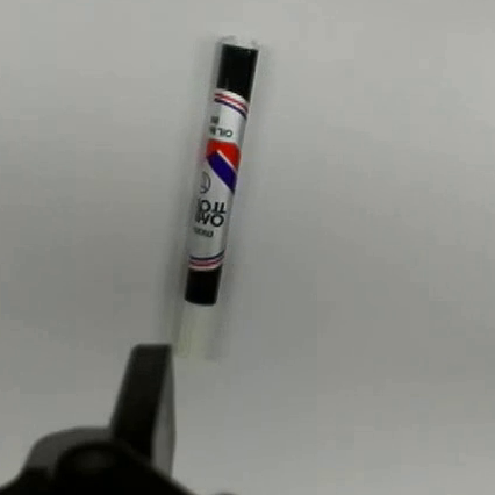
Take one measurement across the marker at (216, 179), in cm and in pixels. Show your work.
Physical size ≈ 14.5 cm
Endpoints: (189, 354), (238, 41)
Size in the image = √((238 - 189)² + (354 - 41)²) = 317 px
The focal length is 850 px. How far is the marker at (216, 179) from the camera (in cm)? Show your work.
Distance from the camera = focal length · physical size / size in the image = 850 · 14.5 / 317 = 38.9 cm
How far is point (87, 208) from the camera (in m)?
0.38
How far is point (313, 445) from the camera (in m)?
0.43
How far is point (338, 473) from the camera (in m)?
0.44
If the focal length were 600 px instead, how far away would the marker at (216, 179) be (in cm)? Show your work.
Distance from the camera = focal length · physical size / size in the image = 600 · 14.5 / 317 = 27.4 cm
